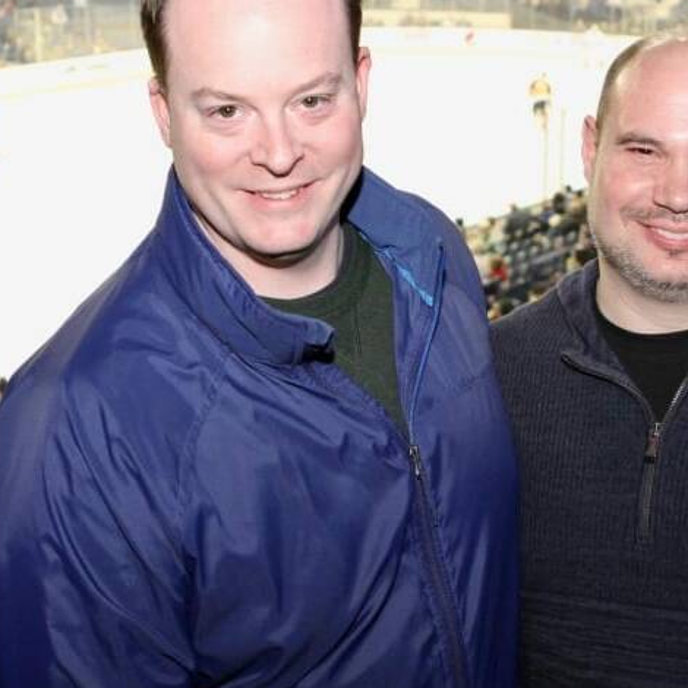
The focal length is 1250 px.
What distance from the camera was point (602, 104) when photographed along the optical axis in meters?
1.99

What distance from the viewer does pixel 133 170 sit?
45.8 feet

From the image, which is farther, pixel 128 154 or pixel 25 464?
pixel 128 154

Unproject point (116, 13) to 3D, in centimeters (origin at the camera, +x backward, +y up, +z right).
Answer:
(-1599, 428, -295)

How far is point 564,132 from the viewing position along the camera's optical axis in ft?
50.6

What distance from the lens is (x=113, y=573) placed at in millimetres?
1363

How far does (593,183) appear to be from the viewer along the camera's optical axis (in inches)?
76.7

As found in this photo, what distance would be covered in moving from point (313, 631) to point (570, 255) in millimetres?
10497

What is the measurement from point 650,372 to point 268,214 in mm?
665

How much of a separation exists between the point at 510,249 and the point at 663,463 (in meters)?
10.0

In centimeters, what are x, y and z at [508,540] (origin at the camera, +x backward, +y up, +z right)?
(-163, -26, 21)

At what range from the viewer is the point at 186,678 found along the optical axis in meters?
1.44

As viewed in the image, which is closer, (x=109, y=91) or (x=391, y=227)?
(x=391, y=227)

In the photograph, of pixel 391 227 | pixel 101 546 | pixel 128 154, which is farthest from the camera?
pixel 128 154

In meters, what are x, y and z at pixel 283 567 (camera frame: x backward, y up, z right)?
(-1.43, -0.26, -0.07)

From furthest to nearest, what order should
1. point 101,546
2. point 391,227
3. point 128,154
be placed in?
point 128,154 → point 391,227 → point 101,546

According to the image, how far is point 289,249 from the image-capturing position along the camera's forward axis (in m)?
1.47

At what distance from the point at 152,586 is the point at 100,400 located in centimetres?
22

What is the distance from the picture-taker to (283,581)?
1.44 meters

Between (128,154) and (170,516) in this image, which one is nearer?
(170,516)

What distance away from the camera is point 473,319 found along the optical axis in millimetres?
1745

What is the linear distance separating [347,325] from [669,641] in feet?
2.03

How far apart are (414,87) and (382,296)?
52.0 feet
